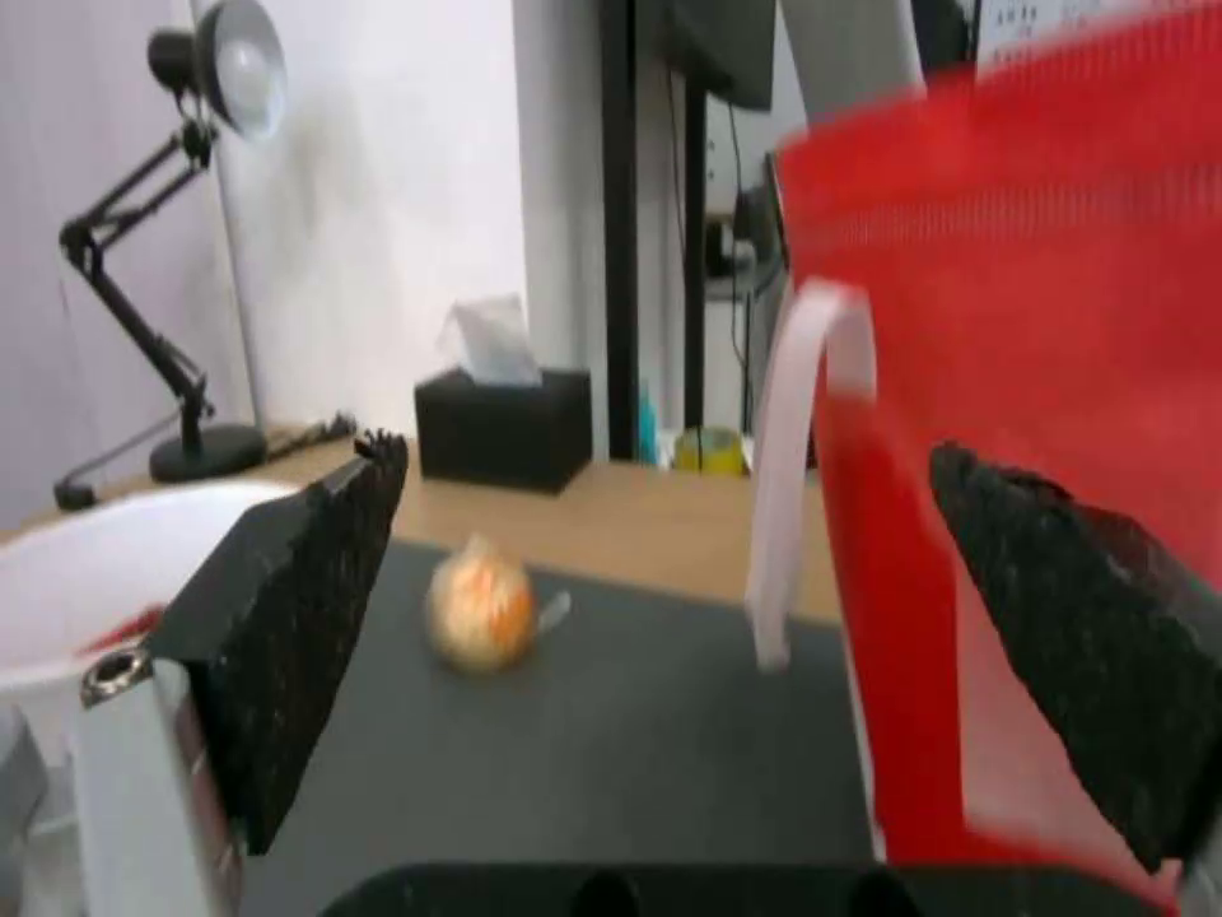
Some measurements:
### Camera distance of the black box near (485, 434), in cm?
It's about 78.8 centimeters away.

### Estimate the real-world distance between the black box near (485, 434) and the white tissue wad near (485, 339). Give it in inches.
Close to 3.5 inches.

